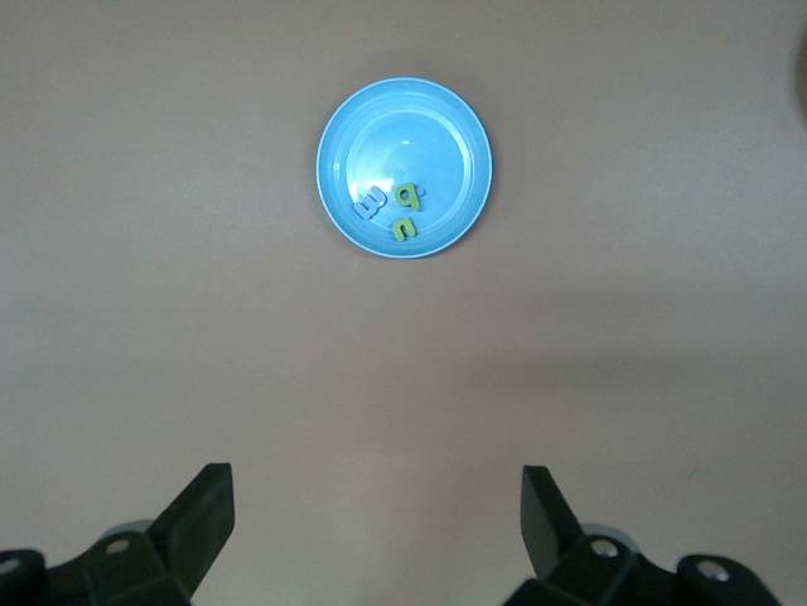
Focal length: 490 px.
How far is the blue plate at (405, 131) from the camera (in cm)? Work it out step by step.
Physical span ≈ 19.9 cm
Opposite edges: (404, 77), (404, 256)
Span in pixels = 256 − 77 = 179 px
Depth = focal length × physical span / span in pixels = 490 × 19.9 / 179 = 54.5 cm
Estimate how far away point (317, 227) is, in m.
0.592
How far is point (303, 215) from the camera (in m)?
0.590
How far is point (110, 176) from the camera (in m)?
0.596
